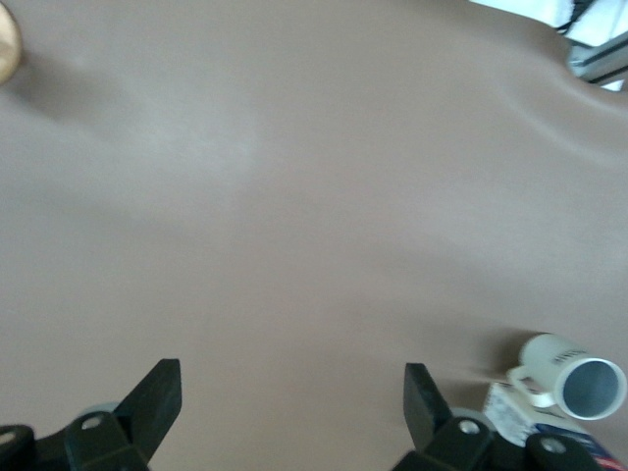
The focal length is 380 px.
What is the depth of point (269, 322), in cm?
55.8
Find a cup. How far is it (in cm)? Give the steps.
Pixel: (579, 382)
Edges: (556, 404), (585, 349)
Apparent span = sqrt((585 - 556)^2 + (404 - 349)^2) = 62 px
Real span: about 8.1 cm
Depth = focal length * real span / apparent span = 380 * 8.1 / 62 = 49.6 cm
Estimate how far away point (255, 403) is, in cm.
57.1
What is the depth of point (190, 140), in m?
0.533
